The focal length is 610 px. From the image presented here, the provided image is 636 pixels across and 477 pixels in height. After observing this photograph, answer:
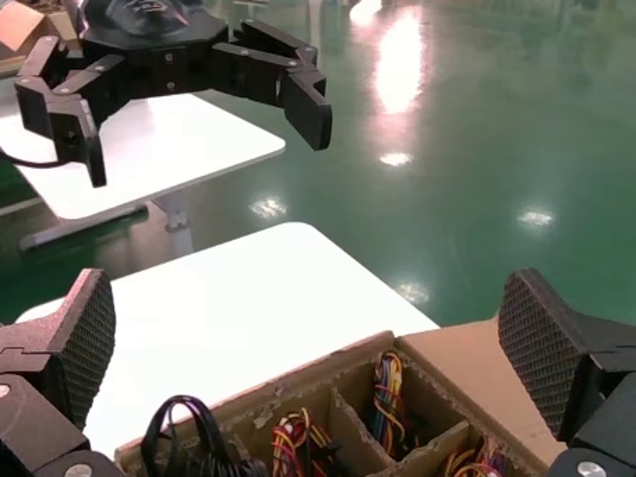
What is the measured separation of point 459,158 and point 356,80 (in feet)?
3.656

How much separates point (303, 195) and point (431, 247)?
61.8cm

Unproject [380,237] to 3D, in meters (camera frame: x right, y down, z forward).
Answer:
(0.223, -0.001, 2.281)

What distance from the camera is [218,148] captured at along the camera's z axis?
1522 mm

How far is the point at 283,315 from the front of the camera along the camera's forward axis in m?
0.960

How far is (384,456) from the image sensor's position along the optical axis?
0.439 meters

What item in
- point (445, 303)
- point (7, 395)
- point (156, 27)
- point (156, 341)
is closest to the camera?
point (7, 395)

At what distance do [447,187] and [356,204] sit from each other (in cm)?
39.7

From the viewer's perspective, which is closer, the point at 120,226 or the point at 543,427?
the point at 543,427

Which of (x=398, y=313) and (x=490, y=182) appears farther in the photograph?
(x=490, y=182)

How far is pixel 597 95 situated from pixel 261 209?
206.6 centimetres

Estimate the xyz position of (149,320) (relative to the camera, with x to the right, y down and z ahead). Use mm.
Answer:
(-270, 130, 950)

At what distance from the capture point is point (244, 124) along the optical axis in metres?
1.650

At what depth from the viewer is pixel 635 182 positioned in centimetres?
258.6

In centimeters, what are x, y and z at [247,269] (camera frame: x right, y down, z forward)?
(-12.7, 5.6, 107.0)

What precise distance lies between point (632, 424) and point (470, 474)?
1.130 feet

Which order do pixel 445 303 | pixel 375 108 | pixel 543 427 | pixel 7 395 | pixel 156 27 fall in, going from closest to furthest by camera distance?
pixel 7 395, pixel 156 27, pixel 543 427, pixel 445 303, pixel 375 108

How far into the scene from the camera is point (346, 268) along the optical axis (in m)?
1.071

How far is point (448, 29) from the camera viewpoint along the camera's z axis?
4.524 meters

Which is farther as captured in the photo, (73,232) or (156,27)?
(73,232)

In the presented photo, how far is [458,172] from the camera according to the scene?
2692 mm

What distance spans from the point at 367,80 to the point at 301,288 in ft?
9.351

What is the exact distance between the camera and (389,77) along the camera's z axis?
146.42 inches
